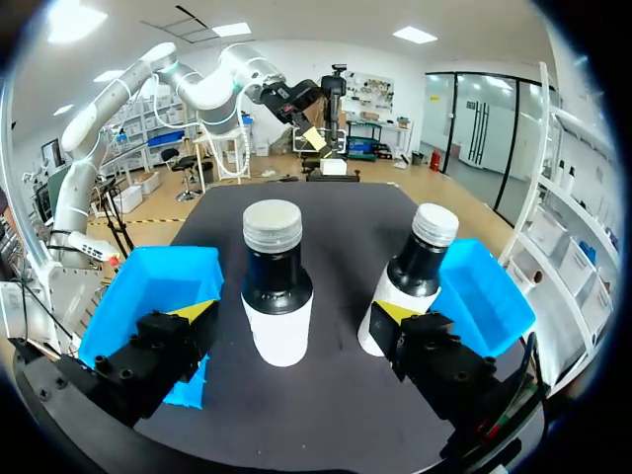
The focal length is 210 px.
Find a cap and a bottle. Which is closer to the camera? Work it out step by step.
Cap: pixel (273, 222), depth ≈ 12.6 cm
Bottle: pixel (277, 290), depth ≈ 14.8 cm
Compare the depths: 12.6 < 14.8
Closer to the camera: cap
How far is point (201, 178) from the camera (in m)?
2.061
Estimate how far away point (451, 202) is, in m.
2.445
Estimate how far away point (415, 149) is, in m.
4.326
